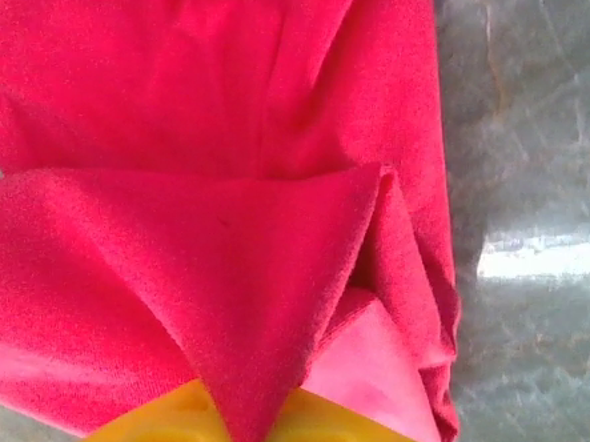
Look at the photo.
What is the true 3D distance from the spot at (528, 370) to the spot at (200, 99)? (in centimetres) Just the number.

14.5

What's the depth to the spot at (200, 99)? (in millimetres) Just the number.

178

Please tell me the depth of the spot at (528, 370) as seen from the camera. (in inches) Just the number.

7.2

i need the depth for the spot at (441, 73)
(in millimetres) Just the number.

147

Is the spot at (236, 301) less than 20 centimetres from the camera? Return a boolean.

true

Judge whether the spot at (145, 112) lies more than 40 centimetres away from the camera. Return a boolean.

false

